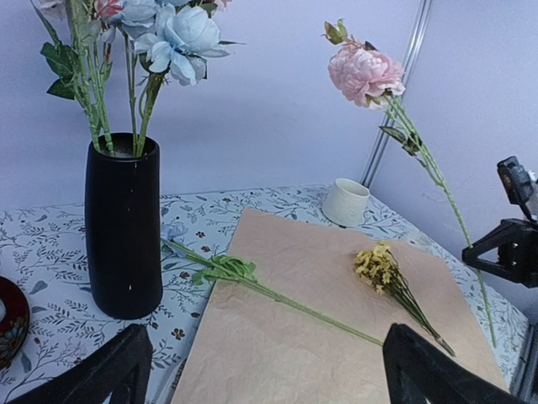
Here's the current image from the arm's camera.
Input: Where should a robot be, left or right of the pale blue bloom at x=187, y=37, to push it away from the side edge of the picture it's nearest?
Output: left
Input: Is the gripper's right side, from the camera's view, the side facing the pale blue bloom?
Output: no
Input: To centre the black vase in the photo, should the black vase be slid right or left, as seen from the camera?
Output: right
Input: After turning the picture upside down, would the black vase end up nearer the top edge than the pale blue bloom?
Output: yes
